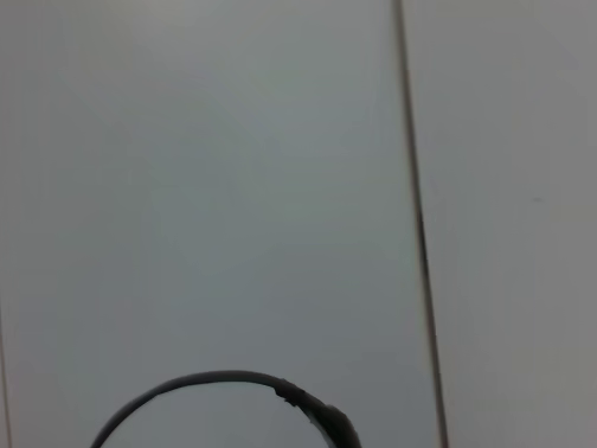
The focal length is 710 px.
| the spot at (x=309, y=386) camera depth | 54.1 cm. |
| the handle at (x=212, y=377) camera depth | 57.2 cm. |
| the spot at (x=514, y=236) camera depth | 47.7 cm. |
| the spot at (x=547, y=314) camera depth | 47.2 cm. |
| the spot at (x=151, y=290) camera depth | 59.1 cm. |
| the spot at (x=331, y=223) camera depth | 52.8 cm. |
